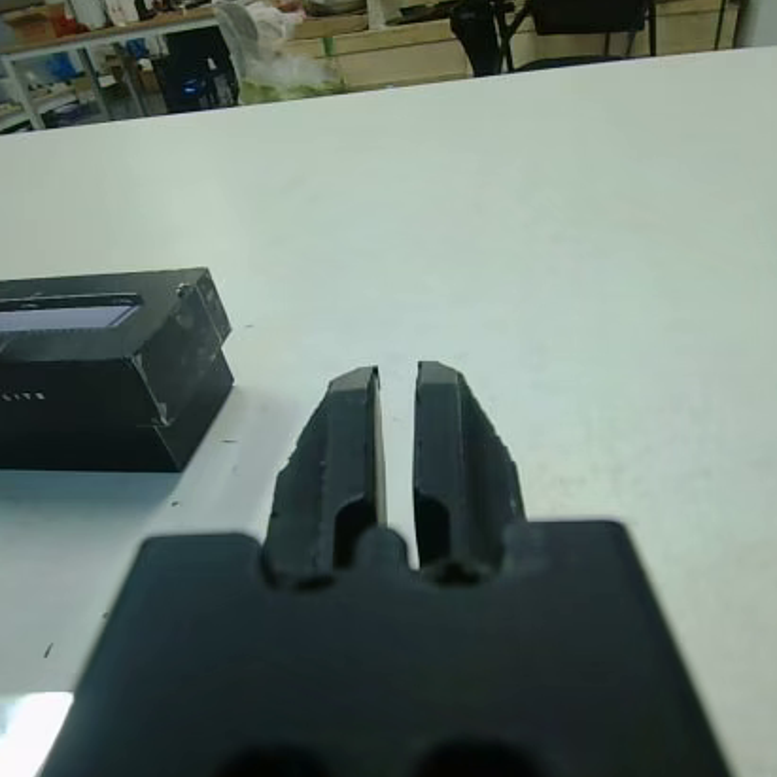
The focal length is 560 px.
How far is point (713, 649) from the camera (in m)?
0.115
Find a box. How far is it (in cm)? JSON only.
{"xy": [38, 413], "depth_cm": 17.0}
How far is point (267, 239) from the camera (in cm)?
32.6
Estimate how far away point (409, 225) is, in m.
0.311
